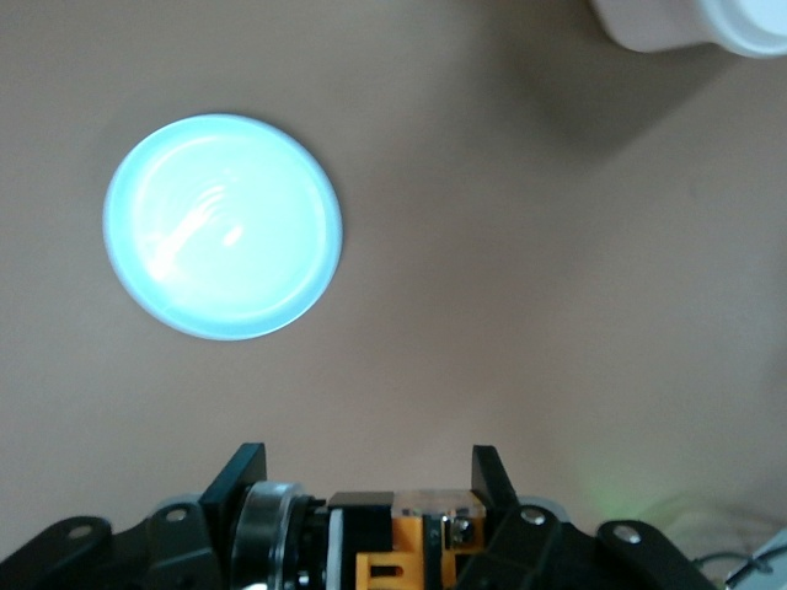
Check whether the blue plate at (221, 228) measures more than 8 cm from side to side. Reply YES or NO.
YES
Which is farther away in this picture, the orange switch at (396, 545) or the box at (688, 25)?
Probably the box.
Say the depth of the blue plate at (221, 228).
Maybe 40.2 cm.
